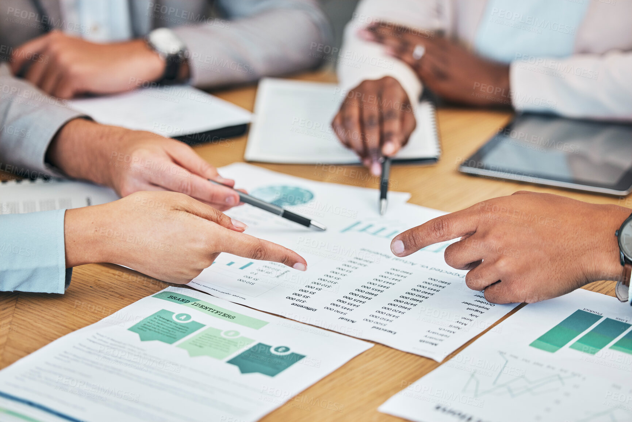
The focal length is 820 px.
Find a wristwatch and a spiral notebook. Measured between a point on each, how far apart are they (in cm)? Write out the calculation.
Wristwatch: pixel (168, 52), depth ≈ 94.5 cm
Spiral notebook: pixel (312, 131), depth ≈ 87.2 cm
Offset across the image ≈ 19.4 cm
Depth offset = 94.5 - 87.2 = 7.3 cm
Distance = √(offset across the image² + depth offset²) = √(19.4² + 7.3²) = 20.7 cm
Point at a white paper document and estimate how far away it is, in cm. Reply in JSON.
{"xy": [351, 270], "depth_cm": 61.0}
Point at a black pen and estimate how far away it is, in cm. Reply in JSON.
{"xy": [275, 209], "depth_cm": 66.1}
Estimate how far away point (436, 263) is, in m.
0.624
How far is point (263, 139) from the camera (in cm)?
84.6
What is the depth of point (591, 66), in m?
0.884
